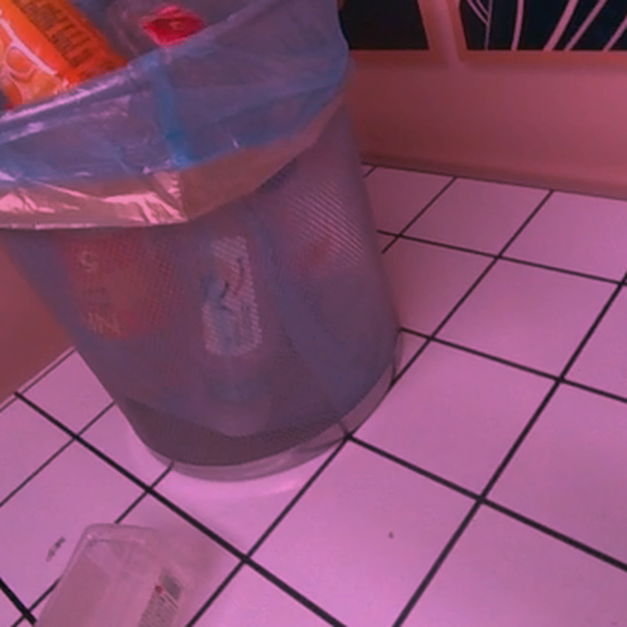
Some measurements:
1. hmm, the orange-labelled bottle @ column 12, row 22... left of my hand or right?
left
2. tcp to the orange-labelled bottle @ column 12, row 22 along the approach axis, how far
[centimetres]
29.7 centimetres
